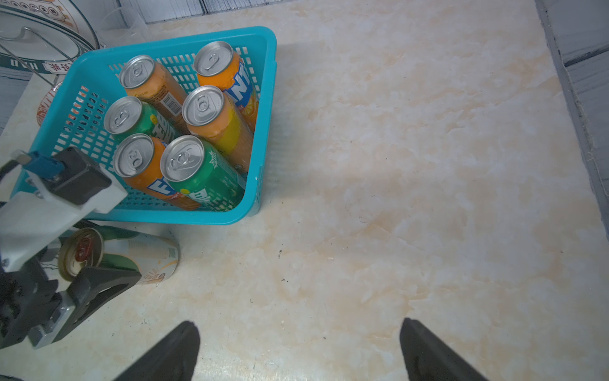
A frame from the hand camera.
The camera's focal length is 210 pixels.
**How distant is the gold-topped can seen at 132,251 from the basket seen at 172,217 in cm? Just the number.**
7.6

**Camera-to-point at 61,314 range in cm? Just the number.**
18.2

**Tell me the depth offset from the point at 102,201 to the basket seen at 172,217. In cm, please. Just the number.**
4.3

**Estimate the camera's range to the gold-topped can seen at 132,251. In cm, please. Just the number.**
25.5

